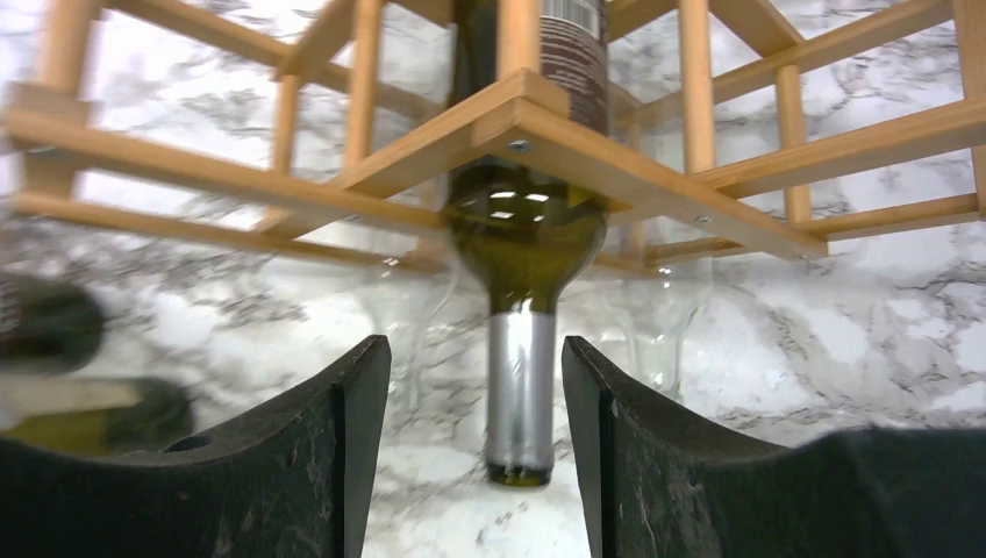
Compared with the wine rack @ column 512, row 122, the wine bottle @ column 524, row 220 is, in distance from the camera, farther.
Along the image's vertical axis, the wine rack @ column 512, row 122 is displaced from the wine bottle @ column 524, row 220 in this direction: up.
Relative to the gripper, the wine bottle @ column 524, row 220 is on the right.
